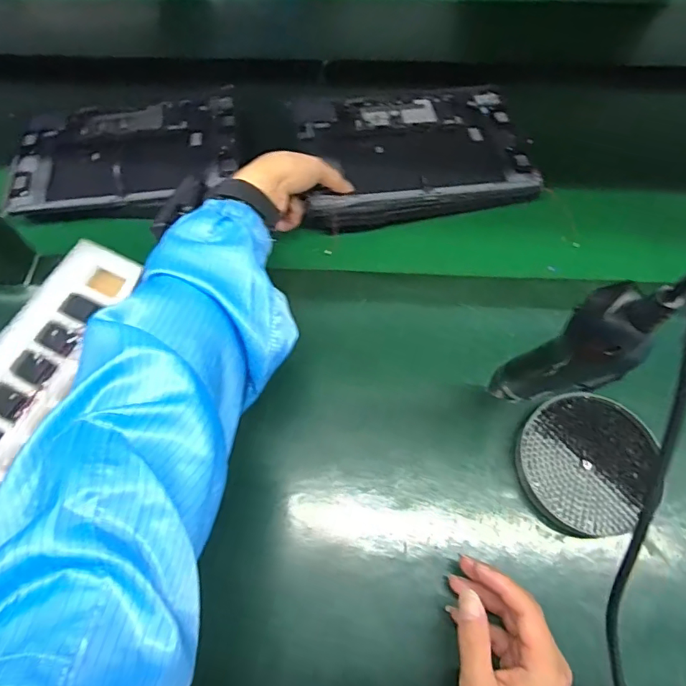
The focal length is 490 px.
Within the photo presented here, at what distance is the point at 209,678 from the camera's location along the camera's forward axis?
353 mm

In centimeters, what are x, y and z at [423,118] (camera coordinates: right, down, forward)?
(9.4, -26.2, 57.2)

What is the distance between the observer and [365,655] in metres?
0.37

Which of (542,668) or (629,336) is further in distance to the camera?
(542,668)

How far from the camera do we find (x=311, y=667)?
358 mm

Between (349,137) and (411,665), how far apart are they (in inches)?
20.15

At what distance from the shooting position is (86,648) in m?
0.18

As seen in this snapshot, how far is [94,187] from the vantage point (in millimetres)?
554

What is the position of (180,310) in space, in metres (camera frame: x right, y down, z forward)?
(-0.102, -0.020, 0.308)

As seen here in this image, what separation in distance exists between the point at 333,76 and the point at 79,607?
670 millimetres

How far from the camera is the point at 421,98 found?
58.6 cm

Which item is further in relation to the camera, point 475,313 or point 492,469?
point 475,313

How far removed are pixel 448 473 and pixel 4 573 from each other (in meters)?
0.31

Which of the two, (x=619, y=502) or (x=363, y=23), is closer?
(x=619, y=502)

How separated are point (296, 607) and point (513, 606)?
6.33 inches

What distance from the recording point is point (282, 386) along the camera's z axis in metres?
0.45

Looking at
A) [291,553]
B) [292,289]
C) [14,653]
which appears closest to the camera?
[14,653]

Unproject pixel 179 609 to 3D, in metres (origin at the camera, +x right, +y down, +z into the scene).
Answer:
(-0.075, 0.123, 0.226)

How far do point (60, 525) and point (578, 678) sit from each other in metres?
0.36

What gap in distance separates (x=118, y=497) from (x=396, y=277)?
35.2 cm

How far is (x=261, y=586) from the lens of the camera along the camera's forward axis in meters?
0.38

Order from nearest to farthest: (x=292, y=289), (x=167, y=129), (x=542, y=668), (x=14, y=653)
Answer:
(x=14, y=653)
(x=542, y=668)
(x=292, y=289)
(x=167, y=129)

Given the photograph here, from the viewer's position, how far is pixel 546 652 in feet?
0.99
